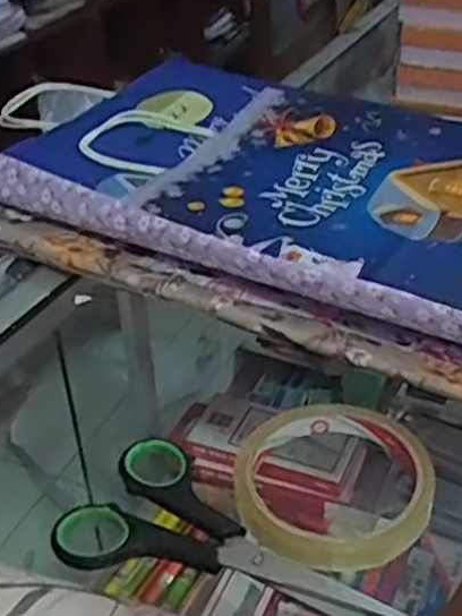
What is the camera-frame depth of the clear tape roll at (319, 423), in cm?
36.4
